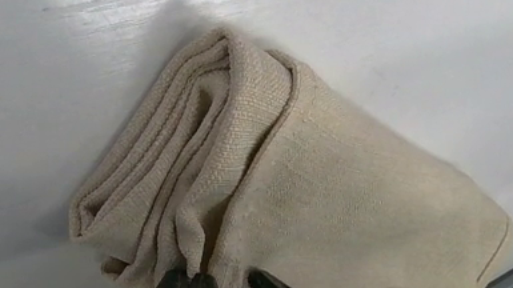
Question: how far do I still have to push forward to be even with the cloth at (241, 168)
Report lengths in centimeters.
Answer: 1.9 centimeters along the approach axis.

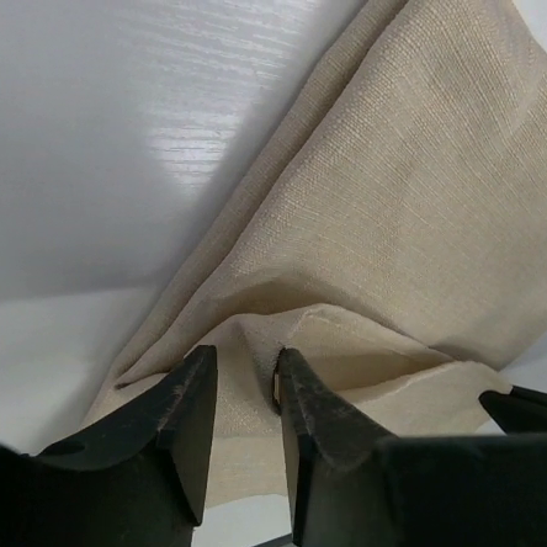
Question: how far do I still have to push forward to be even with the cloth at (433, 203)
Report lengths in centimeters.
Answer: 6.4 centimeters along the approach axis.

